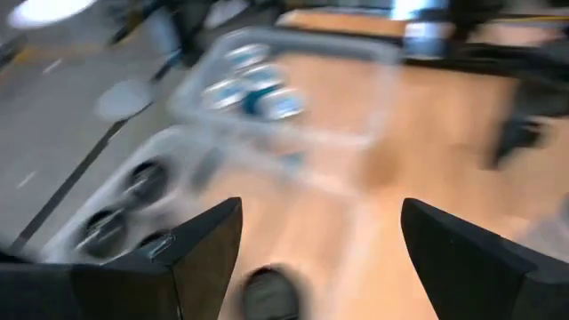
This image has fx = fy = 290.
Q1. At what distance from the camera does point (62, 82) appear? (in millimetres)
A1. around 2267 millimetres

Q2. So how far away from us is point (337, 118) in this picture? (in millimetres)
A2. around 509 millimetres

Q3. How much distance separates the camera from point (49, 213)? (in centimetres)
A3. around 154.7 centimetres

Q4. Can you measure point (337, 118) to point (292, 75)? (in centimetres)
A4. around 15.5 centimetres

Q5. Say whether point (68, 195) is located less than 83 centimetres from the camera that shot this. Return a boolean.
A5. false

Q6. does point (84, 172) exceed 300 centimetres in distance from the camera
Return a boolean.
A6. false

